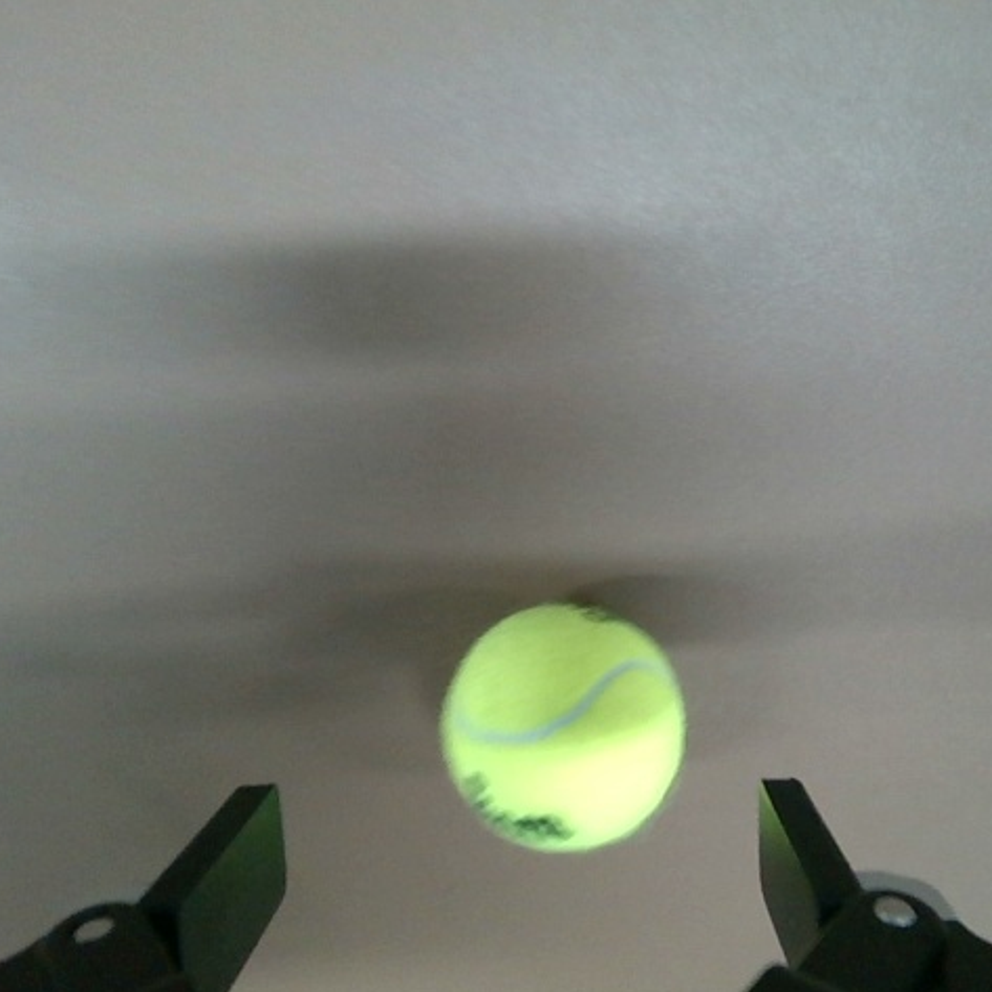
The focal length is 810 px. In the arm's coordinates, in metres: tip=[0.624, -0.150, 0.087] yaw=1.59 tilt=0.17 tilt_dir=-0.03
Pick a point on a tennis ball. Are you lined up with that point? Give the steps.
Tennis ball: pixel (563, 726)
Where the gripper would land: (532, 687)
Gap right in the picture ~ 0.008 m
Gap up in the picture ~ -0.007 m
Picture right, in the arm's axes = (cos(yaw), sin(yaw)) = (cos(1.59), sin(1.59)) = (-0.019, 1.000)
Picture up, in the arm's axes = (-sin(yaw), cos(yaw)) = (-1.000, -0.019)
Move = gap right * picture right + gap up * picture up = 0.008 * (-0.019, 1.000) + (-0.007) * (-1.000, -0.019) = (0.007, 0.008) m
Goal = tip + move = (0.624, -0.150) + (0.007, 0.008) = (0.631, -0.142) m
Distance to move = sqrt(0.007**2 + 0.008**2) = 0.011 m
Lined up (within 0.02 m)? 0.011 < 0.02, so yes
